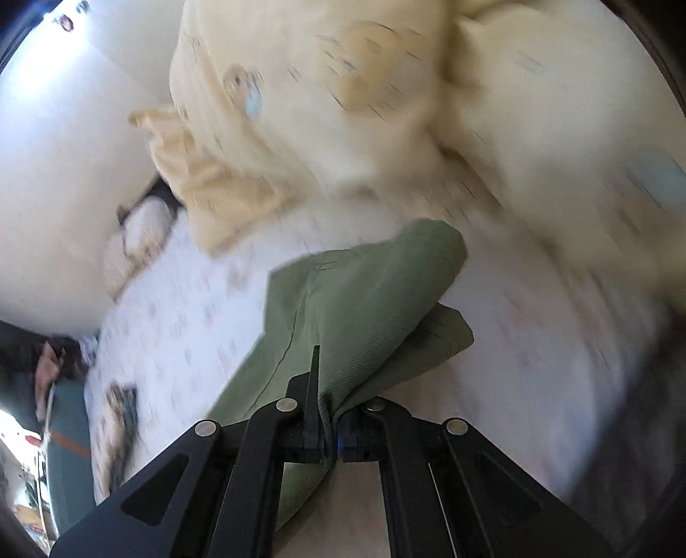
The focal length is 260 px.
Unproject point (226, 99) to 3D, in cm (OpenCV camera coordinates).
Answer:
(-9.0, -15.6, 16.9)

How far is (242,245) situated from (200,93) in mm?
252

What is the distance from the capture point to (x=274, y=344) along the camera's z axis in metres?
0.249

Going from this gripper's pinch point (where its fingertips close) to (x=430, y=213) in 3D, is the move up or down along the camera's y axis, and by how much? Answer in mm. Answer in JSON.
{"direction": "up", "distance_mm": 100}

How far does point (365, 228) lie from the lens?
269 mm

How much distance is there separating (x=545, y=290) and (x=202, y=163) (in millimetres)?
408

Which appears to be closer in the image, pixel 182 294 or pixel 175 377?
pixel 175 377

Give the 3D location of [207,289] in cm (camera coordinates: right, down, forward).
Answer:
(-20.7, 0.7, 40.4)

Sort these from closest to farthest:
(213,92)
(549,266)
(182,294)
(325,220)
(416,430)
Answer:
(416,430) < (549,266) < (213,92) < (325,220) < (182,294)

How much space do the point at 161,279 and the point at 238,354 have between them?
46.7cm

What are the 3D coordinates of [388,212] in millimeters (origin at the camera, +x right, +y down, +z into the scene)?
(57, -75, 259)

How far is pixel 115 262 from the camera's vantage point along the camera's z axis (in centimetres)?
84.9

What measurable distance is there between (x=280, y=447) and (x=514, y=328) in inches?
6.25

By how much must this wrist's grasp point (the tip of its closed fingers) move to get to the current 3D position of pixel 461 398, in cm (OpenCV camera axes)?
(8.3, 3.6, 1.7)

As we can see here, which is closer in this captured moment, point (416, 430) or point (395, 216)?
point (416, 430)

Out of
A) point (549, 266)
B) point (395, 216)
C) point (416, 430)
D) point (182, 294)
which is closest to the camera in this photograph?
point (416, 430)

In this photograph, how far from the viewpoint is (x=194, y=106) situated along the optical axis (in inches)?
7.74

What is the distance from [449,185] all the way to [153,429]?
1.814 feet

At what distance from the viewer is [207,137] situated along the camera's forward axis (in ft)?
0.752

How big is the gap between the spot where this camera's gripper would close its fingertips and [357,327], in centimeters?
4.5

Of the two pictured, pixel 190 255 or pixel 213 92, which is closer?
pixel 213 92

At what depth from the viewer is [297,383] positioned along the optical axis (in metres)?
0.092

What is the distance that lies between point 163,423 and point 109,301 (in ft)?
3.787

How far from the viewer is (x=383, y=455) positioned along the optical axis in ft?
0.197

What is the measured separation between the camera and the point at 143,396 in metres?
0.392

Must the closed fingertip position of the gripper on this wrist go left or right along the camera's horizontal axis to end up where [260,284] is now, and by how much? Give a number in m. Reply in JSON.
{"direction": "left", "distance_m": 0.094}

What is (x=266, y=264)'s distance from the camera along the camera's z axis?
342mm
